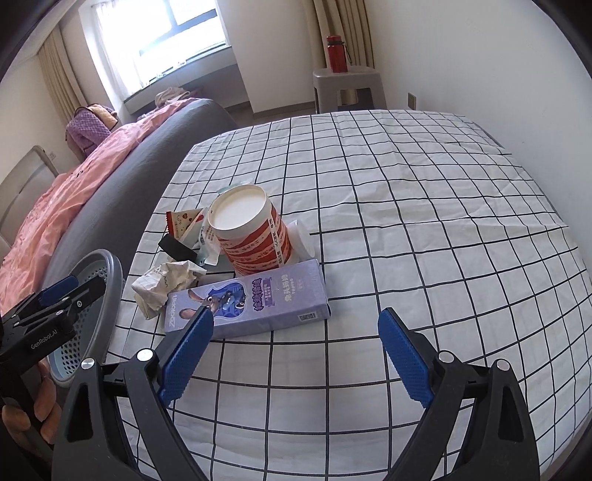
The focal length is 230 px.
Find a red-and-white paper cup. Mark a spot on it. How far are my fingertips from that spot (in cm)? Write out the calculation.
Where the fingertips would meet: at (298, 310), depth ≈ 12.9 cm
Red-and-white paper cup: at (251, 232), depth ≈ 17.0 cm
Forward = object depth - fingertip depth = 17.0 - 12.9 = 4.1 cm
Right of the fingertips ≈ -3.5 cm
Down from the fingertips ≈ -4.8 cm
Total distance = sqrt(forward^2 + right^2 + down^2) = sqrt(4.1^2 + (-3.5)^2 + (-4.8)^2) = 7.2 cm
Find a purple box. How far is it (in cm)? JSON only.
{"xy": [288, 296], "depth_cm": 17.4}
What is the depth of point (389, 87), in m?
1.120
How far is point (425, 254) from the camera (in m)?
0.202
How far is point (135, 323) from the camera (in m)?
0.215
